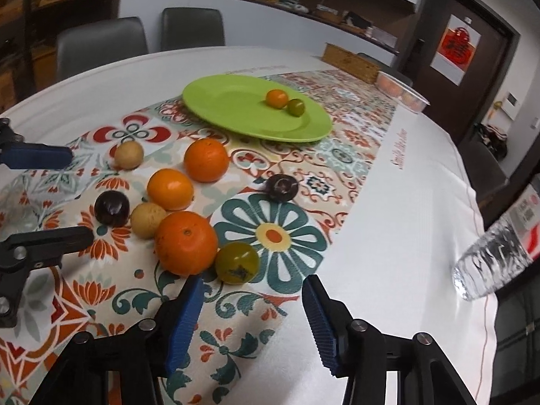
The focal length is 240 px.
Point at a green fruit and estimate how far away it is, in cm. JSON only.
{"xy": [237, 260], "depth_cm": 14.0}
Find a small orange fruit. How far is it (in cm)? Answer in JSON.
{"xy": [206, 159], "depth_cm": 18.7}
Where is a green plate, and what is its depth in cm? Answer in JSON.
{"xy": [231, 102], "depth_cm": 32.0}
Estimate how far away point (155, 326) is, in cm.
7.4
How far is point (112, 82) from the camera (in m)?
0.328
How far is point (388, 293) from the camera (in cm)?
17.4
